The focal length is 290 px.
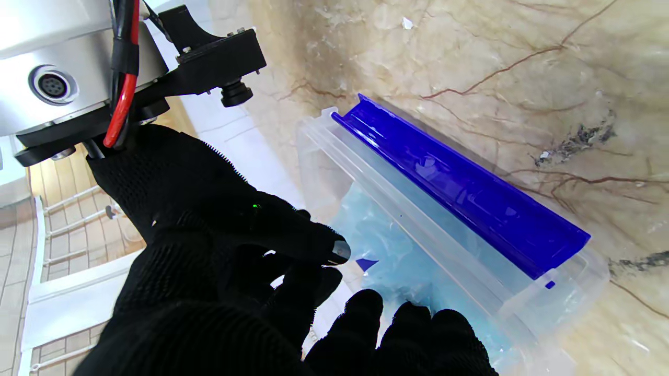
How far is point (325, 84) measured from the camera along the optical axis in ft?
0.981

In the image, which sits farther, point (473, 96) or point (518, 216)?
point (473, 96)

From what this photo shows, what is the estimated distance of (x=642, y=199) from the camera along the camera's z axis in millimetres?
106

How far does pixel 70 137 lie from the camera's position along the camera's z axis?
0.113 meters

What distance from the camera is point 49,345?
0.379 meters

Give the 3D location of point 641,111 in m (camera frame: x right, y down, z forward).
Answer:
(0.109, -0.030, 0.097)

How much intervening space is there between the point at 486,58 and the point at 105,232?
629 millimetres

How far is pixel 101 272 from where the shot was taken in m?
0.470

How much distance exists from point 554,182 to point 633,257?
0.042 metres

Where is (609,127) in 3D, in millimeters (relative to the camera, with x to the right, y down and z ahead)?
(107, -27, 107)

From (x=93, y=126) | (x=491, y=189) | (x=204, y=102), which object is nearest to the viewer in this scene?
(x=93, y=126)

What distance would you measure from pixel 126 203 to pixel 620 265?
0.751 feet

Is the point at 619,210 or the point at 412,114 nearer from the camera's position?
the point at 619,210

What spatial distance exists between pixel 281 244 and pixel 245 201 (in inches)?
1.15

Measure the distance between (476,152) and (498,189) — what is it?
0.040 meters

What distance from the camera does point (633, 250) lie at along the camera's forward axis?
0.115 meters

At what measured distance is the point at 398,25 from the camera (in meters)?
0.181

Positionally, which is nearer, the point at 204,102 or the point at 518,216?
the point at 518,216

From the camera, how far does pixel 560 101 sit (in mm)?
118

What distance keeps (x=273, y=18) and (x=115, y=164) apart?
0.999 feet

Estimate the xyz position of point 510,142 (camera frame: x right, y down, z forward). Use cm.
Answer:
(9.3, -2.8, 14.5)

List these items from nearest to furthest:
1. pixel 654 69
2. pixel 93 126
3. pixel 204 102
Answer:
pixel 654 69, pixel 93 126, pixel 204 102

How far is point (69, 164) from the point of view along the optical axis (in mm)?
582
